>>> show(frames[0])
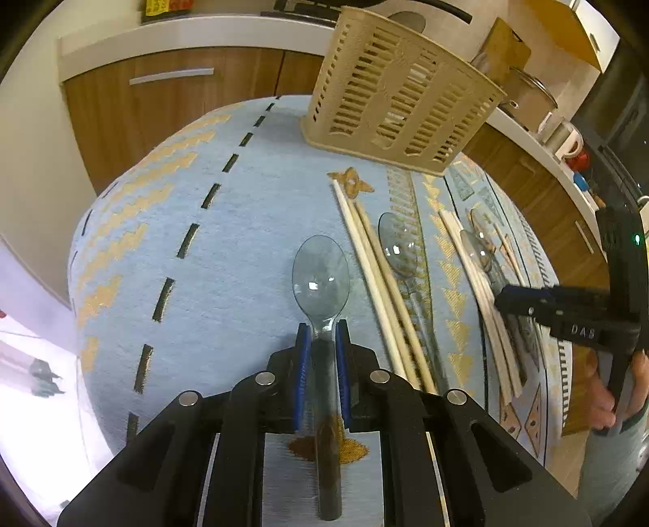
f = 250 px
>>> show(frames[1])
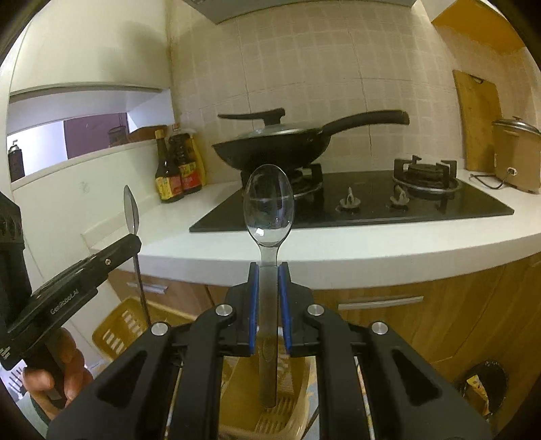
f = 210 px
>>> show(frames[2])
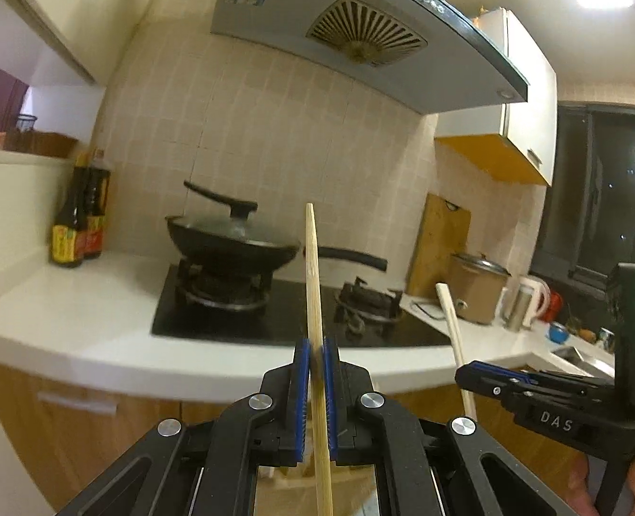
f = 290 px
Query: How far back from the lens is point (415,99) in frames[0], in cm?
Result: 18 centimeters
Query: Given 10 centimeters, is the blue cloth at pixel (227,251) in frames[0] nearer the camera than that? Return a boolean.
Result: false
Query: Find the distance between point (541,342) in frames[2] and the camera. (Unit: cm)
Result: 94 centimeters
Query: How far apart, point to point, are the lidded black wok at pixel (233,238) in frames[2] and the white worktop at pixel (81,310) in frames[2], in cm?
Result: 32 centimeters
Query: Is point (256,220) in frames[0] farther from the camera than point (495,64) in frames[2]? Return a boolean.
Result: false
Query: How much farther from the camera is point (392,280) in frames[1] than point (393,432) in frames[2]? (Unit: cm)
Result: 18 centimeters
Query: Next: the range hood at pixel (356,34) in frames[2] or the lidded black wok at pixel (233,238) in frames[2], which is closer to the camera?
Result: the lidded black wok
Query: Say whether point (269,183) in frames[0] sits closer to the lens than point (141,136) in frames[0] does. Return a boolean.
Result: true
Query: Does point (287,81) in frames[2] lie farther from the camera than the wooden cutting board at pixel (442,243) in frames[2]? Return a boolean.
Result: false
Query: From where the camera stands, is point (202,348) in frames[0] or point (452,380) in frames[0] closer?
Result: point (202,348) in frames[0]
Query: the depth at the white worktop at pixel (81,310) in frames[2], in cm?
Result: 38 centimeters
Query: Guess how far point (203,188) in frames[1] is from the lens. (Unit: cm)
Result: 86 centimeters
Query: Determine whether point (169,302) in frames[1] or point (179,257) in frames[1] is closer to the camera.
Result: point (179,257) in frames[1]
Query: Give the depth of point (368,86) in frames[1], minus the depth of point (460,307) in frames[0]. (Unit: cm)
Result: 42 centimeters
